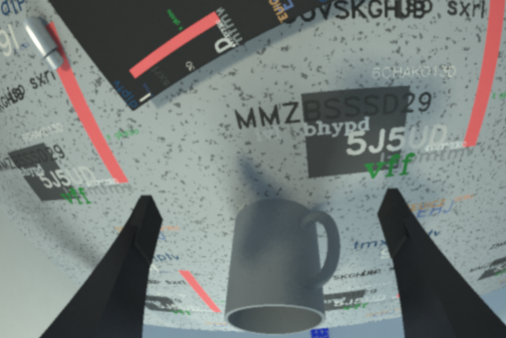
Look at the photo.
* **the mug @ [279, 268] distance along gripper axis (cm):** 1.5
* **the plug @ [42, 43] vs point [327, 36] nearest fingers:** point [327, 36]
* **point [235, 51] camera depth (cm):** 17.2
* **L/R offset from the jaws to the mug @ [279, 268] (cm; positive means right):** +0.8
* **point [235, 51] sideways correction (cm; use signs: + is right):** -2.1
